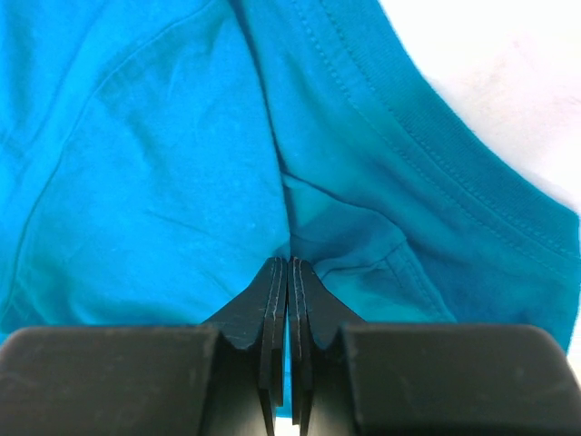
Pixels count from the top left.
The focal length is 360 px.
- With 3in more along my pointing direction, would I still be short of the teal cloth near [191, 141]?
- No
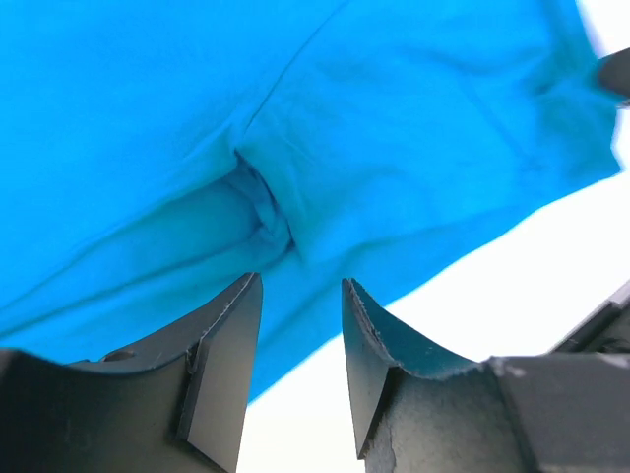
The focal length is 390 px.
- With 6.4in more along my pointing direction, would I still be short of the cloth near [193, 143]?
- No
